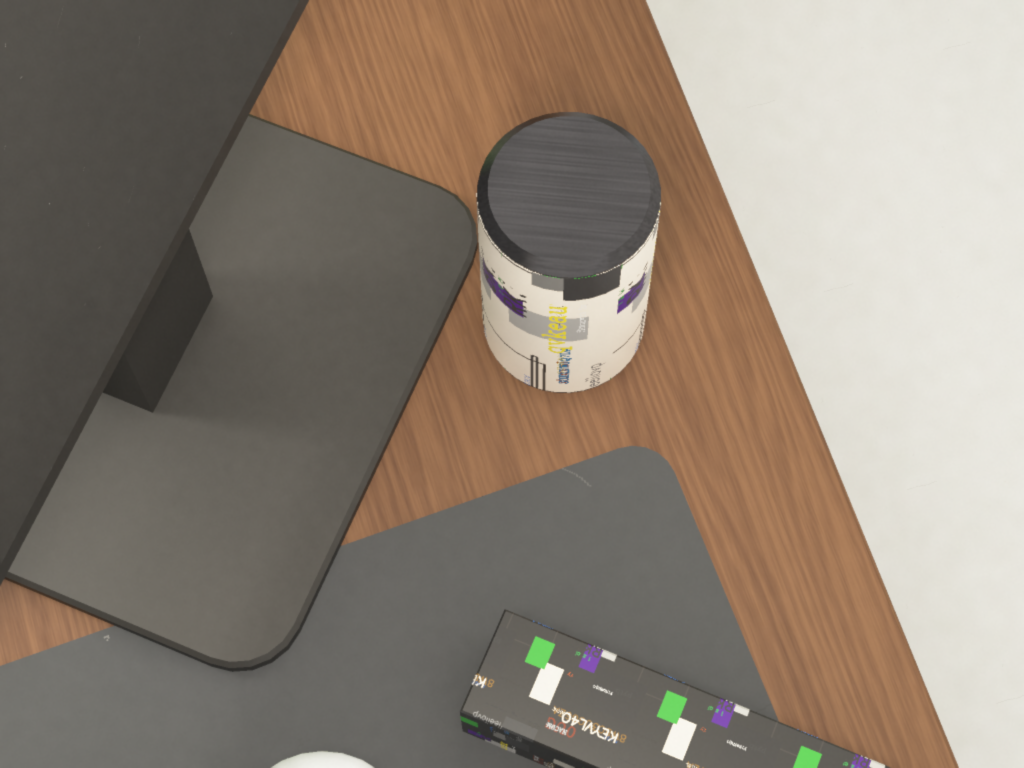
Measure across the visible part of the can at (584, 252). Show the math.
Real span ≈ 6.3 cm
Endpoints: (479, 252), (653, 252)
Span in pixels = 653 − 479 = 174 px
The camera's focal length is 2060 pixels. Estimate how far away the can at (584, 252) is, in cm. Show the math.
Depth = focal length × real span / span in pixels = 2060 × 6.3 / 174 = 74.6 cm
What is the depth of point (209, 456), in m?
0.813
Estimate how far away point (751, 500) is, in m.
0.817
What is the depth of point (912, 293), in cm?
160.5
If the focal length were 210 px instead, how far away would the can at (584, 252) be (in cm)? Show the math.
Depth = focal length × real span / span in pixels = 210 × 6.3 / 174 = 7.6 cm
